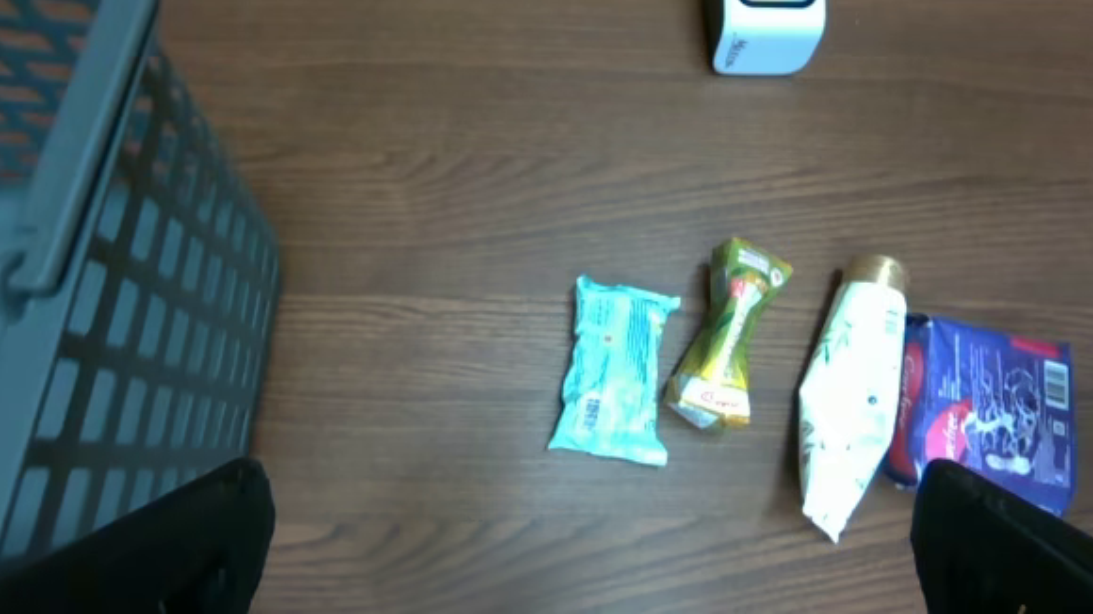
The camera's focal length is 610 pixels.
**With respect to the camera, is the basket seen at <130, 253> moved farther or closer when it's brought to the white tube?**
farther

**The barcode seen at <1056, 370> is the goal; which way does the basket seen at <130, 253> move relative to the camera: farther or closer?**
farther

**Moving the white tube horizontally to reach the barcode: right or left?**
right

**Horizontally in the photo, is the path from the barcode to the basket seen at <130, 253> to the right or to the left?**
left

